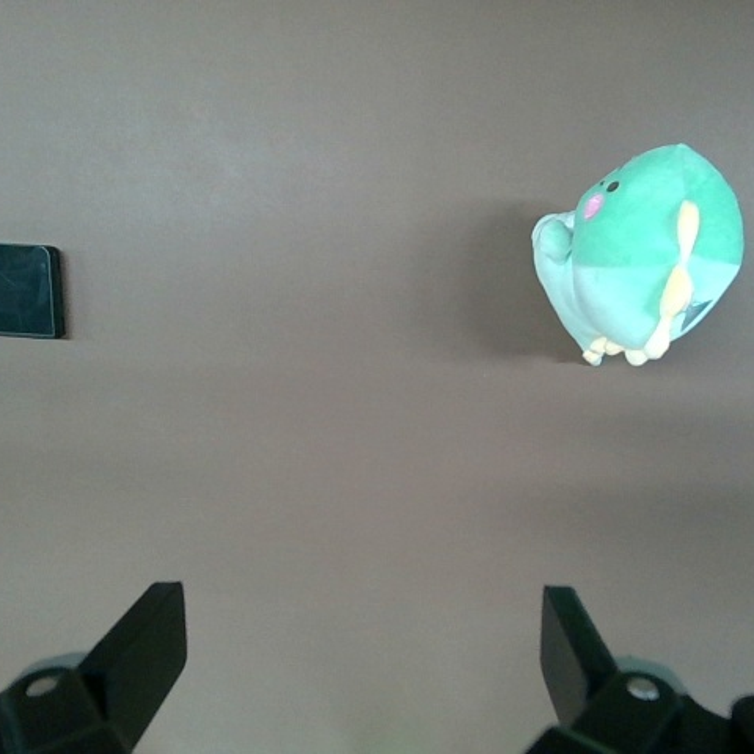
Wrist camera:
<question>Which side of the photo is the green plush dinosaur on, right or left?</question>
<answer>Right</answer>
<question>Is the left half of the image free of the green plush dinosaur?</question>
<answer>Yes</answer>
